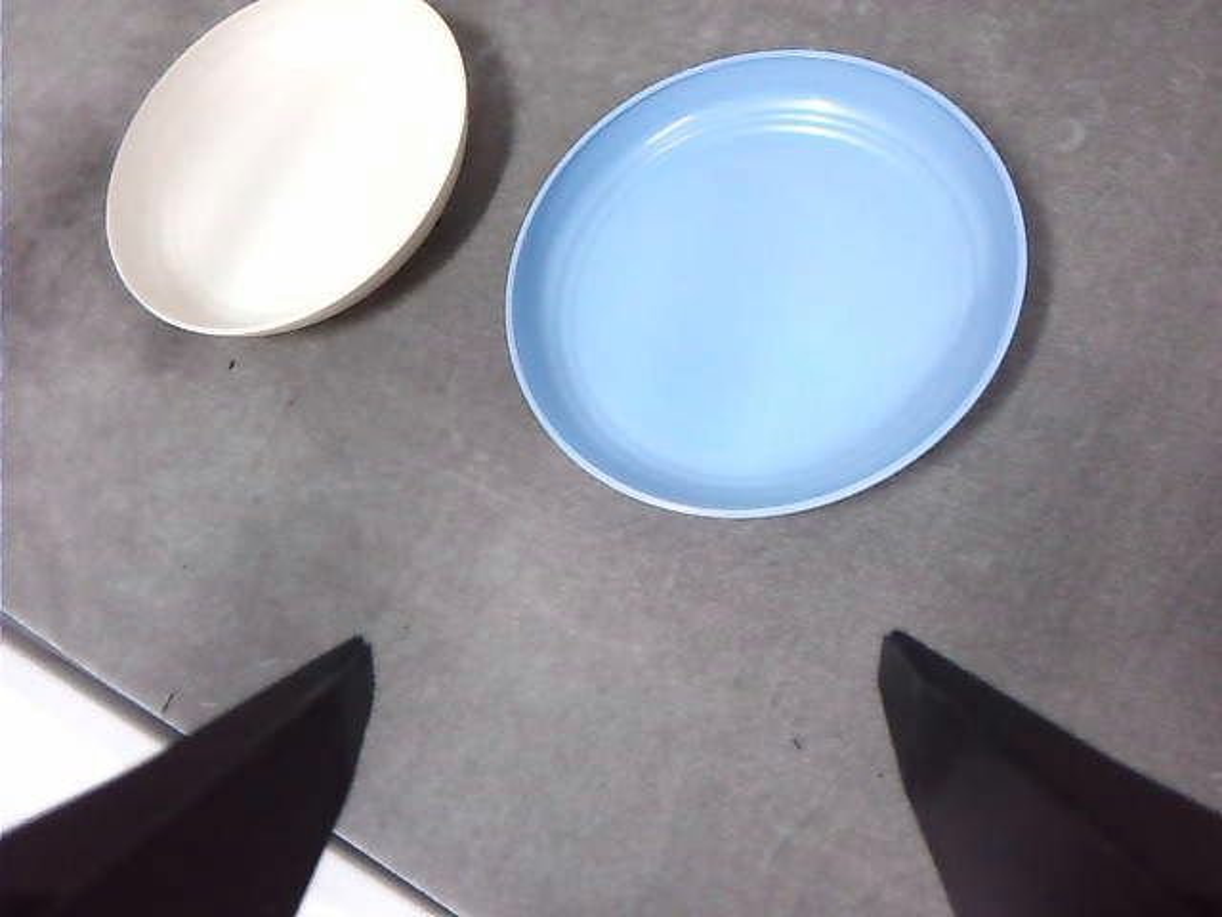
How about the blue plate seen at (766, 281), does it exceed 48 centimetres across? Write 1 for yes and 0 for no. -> 0
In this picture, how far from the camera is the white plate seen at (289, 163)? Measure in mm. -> 444
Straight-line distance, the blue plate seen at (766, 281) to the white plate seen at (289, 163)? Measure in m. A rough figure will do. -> 0.26
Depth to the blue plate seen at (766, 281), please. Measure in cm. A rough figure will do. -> 36
